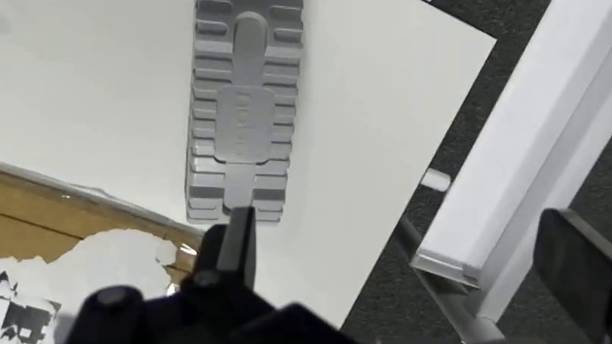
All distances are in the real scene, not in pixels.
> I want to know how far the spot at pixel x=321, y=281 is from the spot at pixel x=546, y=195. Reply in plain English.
Straight line: 20.2 cm.
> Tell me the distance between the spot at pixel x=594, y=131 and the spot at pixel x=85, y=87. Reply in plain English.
Roughly 37.7 cm.
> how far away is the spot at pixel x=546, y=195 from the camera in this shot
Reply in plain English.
Depth: 42.8 cm.
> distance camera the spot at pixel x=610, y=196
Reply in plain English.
I'd say 133.8 cm.
